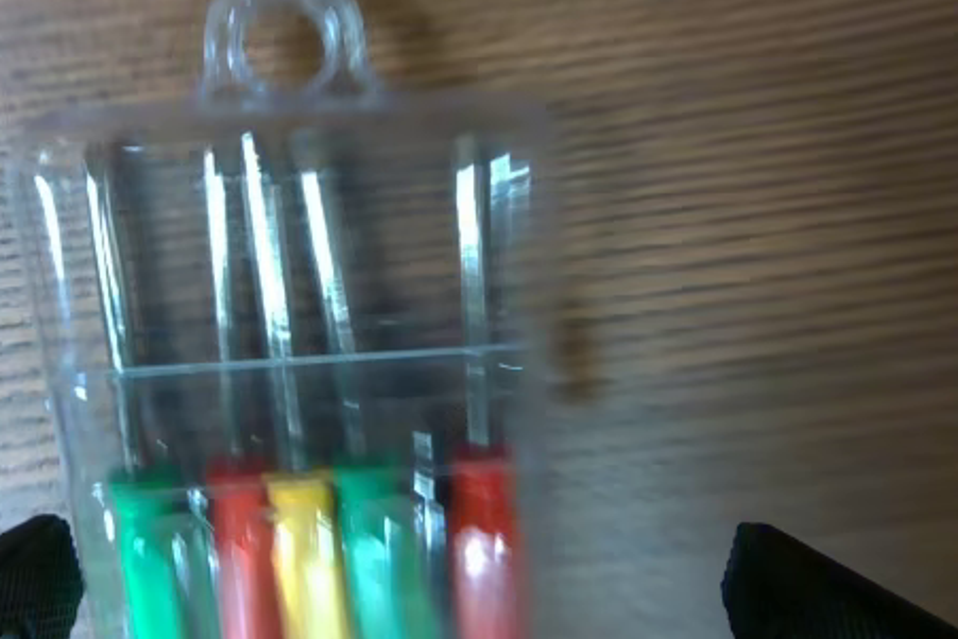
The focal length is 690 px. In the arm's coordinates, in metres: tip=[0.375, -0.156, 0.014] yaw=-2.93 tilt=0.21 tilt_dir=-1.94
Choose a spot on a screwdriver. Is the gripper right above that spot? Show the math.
Screwdriver: pixel (383, 567)
Going straight down, the gripper lands at: (391, 496)
Offset right in the image ≈ -0.001 m
Offset up in the image ≈ -0.011 m
Image right, in the arm's axes = (cos(yaw), sin(yaw)) = (cos(-2.93), sin(-2.93)) = (-0.978, -0.210)
Image up, in the arm's axes = (-sin(yaw), cos(yaw)) = (0.210, -0.978)
Move = offset right · image right + offset up · image up = -0.001 · (-0.978, -0.210) + (-0.011) · (0.210, -0.978) = (-0.001, 0.011) m
Goal = tip + move = (0.375, -0.156) + (-0.001, 0.011) = (0.374, -0.145) m
Length of the move = √((-0.001)² + 0.011²) = 0.011 m
Lined up (within 0.02 m)? 0.011 < 0.02, so yes
